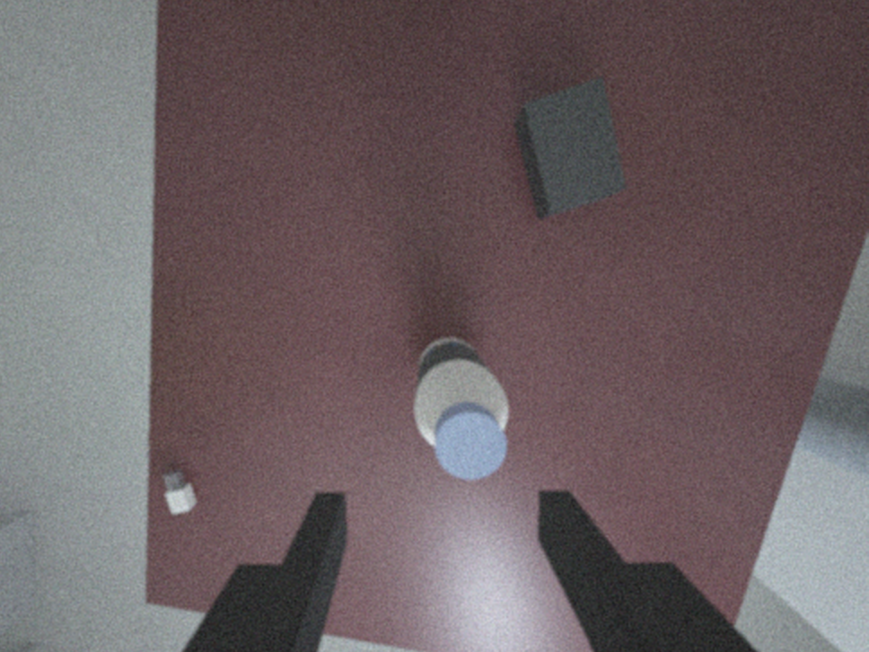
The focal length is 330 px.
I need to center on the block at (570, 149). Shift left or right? right
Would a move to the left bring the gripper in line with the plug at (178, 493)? yes
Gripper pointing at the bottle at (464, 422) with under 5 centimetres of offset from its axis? yes
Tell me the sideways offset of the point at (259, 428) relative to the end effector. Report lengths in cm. 14.5 centimetres left
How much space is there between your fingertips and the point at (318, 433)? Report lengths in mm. 177 millimetres
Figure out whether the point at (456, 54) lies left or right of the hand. right
